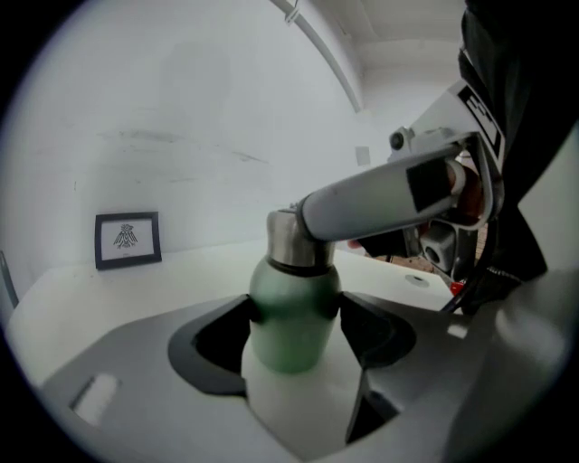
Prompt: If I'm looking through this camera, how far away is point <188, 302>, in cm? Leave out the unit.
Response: 15.7

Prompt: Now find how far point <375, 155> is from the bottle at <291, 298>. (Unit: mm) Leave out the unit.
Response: 1904

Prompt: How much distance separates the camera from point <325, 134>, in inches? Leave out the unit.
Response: 29.4

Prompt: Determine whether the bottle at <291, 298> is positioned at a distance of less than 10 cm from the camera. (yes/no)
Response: Yes

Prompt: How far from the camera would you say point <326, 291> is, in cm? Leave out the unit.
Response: 9.0

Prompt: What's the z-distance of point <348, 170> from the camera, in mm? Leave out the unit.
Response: 1183

